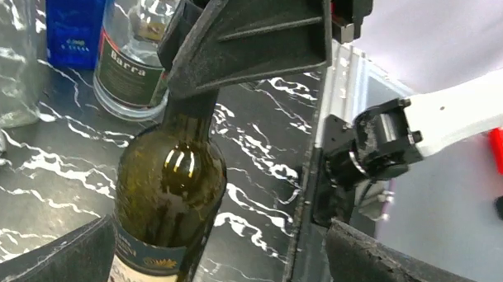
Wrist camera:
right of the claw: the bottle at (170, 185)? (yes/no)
no
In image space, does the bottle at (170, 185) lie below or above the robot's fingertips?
above
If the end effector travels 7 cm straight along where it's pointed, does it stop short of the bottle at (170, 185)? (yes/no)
no
